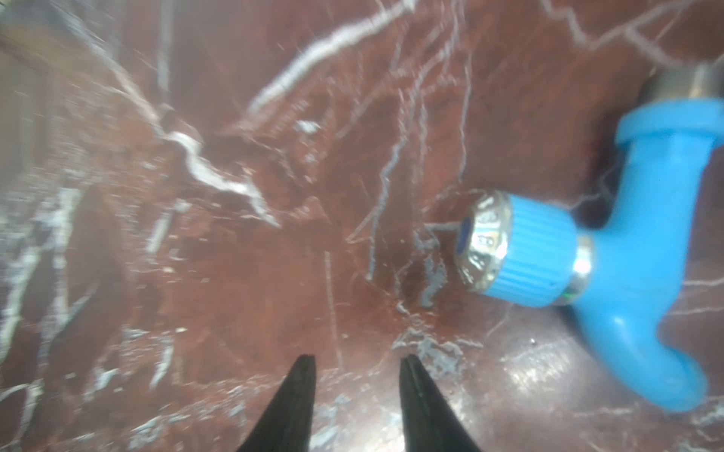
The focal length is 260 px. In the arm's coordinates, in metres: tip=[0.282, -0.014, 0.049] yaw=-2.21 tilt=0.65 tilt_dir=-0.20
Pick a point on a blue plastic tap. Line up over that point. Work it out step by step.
Blue plastic tap: pixel (627, 266)
Where the gripper would land: (381, 335)
Error right in the picture ≈ 0.090 m
Error up in the picture ≈ 0.037 m
Picture right, in the arm's axes = (cos(yaw), sin(yaw)) = (cos(-2.21), sin(-2.21)) = (-0.597, -0.803)
Picture up, in the arm's axes = (-sin(yaw), cos(yaw)) = (0.803, -0.597)
Move = error right × picture right + error up × picture up = 0.090 × (-0.597, -0.803) + 0.037 × (0.803, -0.597) = (-0.024, -0.094) m
Target = tip + move = (0.282, -0.014) + (-0.024, -0.094) = (0.258, -0.108) m
Distance to move = √((-0.024)² + (-0.094)²) = 0.097 m
Lined up before the move (within 0.02 m)? 0.097 ≥ 0.02, so no
